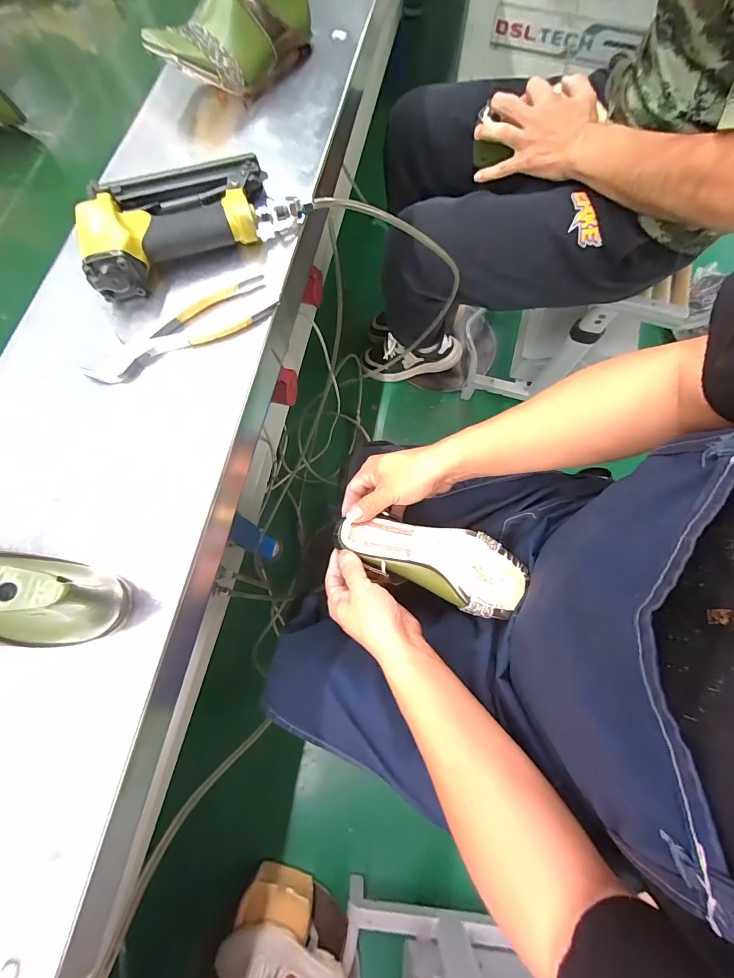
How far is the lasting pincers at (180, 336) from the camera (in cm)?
38.2
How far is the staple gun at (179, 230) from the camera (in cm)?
40.8
